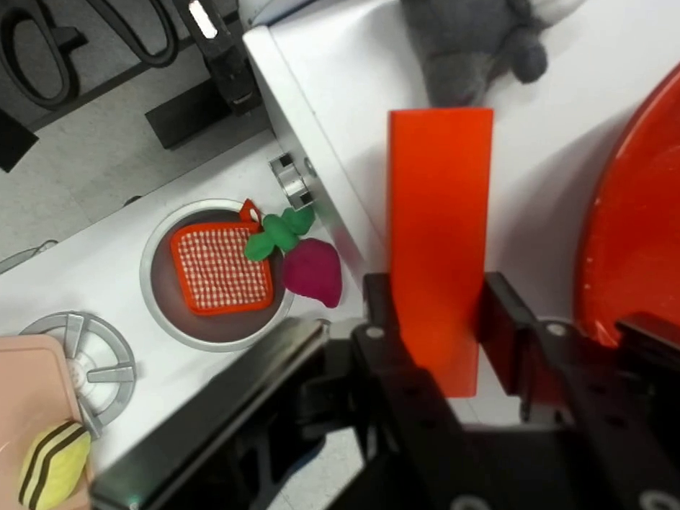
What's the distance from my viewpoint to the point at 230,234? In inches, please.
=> 22.6
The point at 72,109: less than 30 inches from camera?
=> yes
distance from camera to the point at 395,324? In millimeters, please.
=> 132
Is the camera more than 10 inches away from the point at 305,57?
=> no
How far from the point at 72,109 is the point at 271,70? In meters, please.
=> 0.187
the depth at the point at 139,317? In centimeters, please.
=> 56.6
